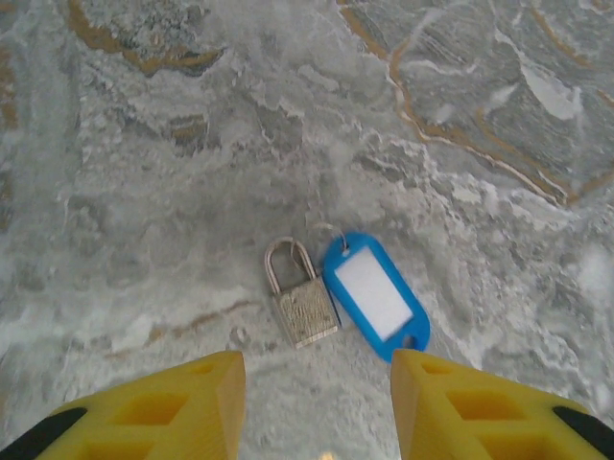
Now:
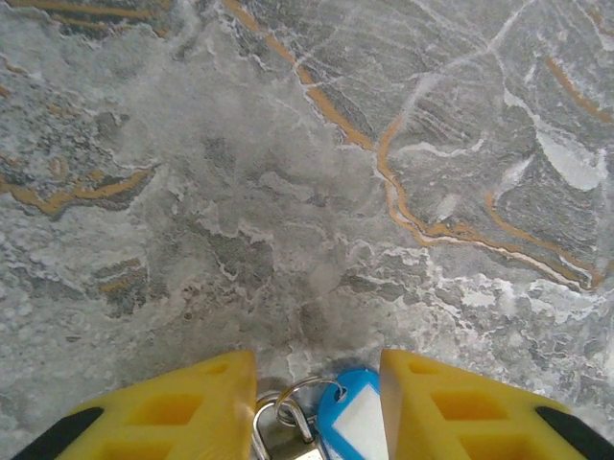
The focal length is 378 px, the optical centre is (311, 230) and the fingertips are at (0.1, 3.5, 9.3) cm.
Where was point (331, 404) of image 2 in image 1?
[335, 255]
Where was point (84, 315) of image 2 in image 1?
[158, 152]
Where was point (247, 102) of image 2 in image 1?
[295, 11]
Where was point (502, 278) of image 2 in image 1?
[487, 181]
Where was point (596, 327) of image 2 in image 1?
[571, 240]
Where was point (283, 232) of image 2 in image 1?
[312, 112]
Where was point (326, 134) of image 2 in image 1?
[352, 43]
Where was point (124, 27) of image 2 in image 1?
out of view
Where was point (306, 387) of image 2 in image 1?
[318, 243]
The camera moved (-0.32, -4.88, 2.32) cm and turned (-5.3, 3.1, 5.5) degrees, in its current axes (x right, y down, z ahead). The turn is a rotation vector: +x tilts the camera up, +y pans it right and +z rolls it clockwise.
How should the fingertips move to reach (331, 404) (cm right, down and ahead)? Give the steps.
Match in image 1: (335, 255)
Lens distortion: small
With the camera's turn undone = (335, 255) rotated by (5.3, -3.1, -5.5) degrees = (315, 219)
Disparity in y = 219 - 404 = -185 px
Pixels from centre = 219 - 230 = -11 px
Depth = (focal length * move down - pixels from centre * move ahead) / disparity = (378 * (-4.88) - (-11) * 2.32) / (-185) = (-1844.64 - (-25.52)) / (-185) = -1819.12 / (-185) = 9.8 cm
Right of the camera = (x - centre x) * depth / focal length = (331 - 311) * 9.8 / 378 = 0.5 cm
Down from the camera = (y - centre y) * depth / focal length = (404 - 230) * 9.8 / 378 = 4.5 cm
From the fingertips = (right, down, depth) - fingertips = (0.5, 4.5, 9.8) - (0.1, 3.5, 9.3) = (0.4, 1.0, 0.5) cm
Between the fingers? maybe
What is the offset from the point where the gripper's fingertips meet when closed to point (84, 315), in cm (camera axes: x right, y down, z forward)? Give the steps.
Match in image 1: (158, 152)
Lens distortion: small
With the camera's turn undone = (158, 152) rotated by (5.3, -3.1, -5.5) degrees = (121, 129)
Disparity in y = 129 - 315 = -186 px
Pixels from centre = 129 - 230 = -101 px
Depth = (focal length * move down - pixels from centre * move ahead) / disparity = (378 * (-4.88) - (-101) * 2.32) / (-186) = (-1844.64 - (-234.32)) / (-186) = -1610.32 / (-186) = 8.7 cm
Right of the camera = (x - centre x) * depth / focal length = (84 - 311) * 8.7 / 378 = -5.2 cm
Down from the camera = (y - centre y) * depth / focal length = (315 - 230) * 8.7 / 378 = 2.0 cm
From the fingertips = (right, down, depth) - fingertips = (-5.2, 2.0, 8.7) - (0.1, 3.5, 9.3) = (-5.3, -1.5, -0.6) cm
Between the fingers? no
